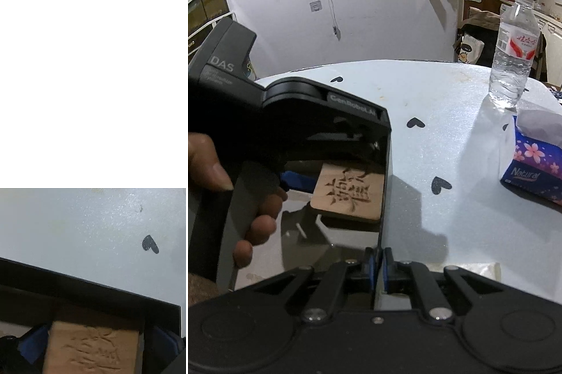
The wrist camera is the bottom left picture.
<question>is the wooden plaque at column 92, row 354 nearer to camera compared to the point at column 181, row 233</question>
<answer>Yes.</answer>
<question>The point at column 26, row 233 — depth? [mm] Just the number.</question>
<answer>182</answer>
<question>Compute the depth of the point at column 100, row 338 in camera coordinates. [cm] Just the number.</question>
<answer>16.1</answer>
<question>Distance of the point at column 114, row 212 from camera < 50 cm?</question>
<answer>Yes.</answer>
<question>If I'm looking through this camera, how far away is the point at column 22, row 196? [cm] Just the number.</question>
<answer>19.0</answer>
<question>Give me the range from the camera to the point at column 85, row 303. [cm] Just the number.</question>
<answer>15.6</answer>
